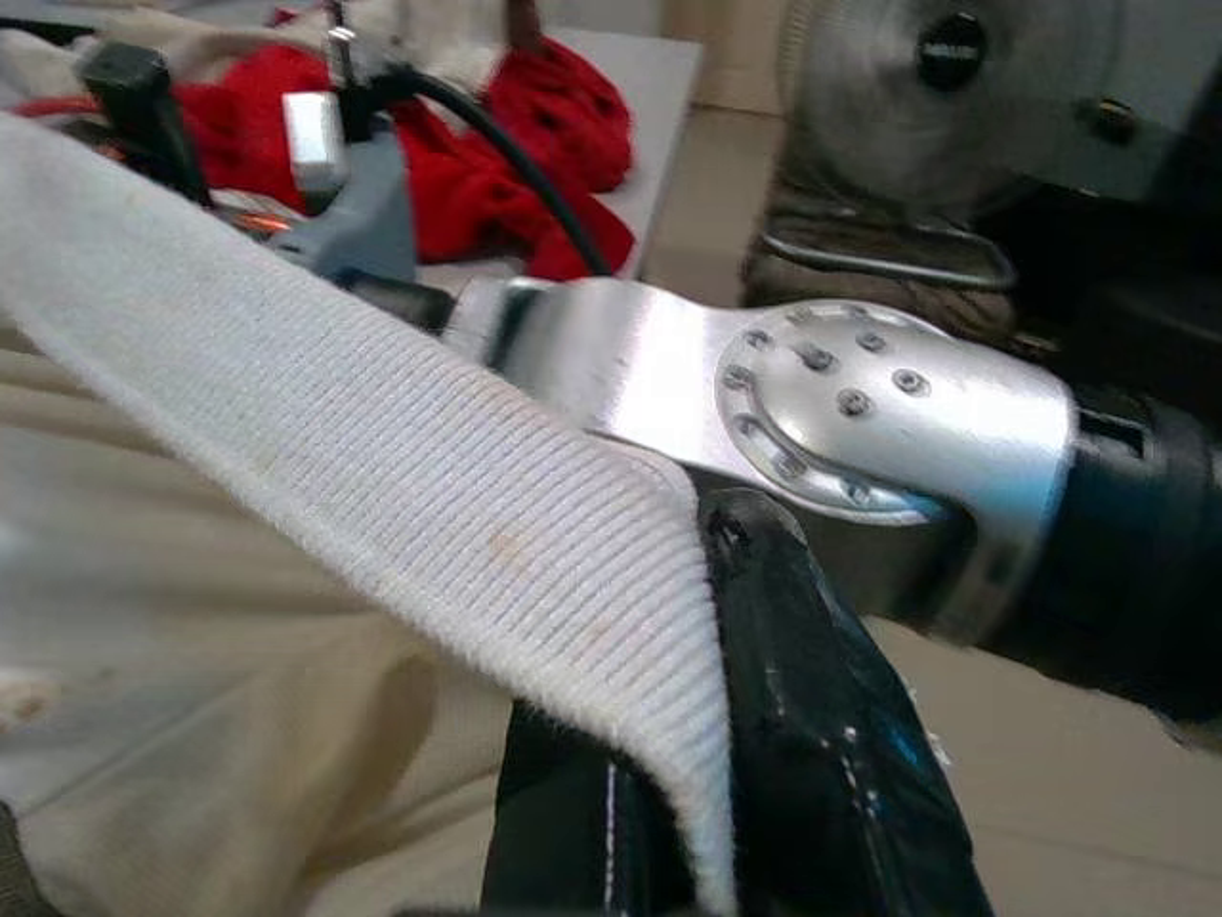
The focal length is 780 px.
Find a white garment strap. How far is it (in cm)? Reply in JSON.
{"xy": [506, 533], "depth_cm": 6.3}
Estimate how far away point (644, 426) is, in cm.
13.7
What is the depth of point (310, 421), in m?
0.07
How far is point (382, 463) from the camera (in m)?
0.07
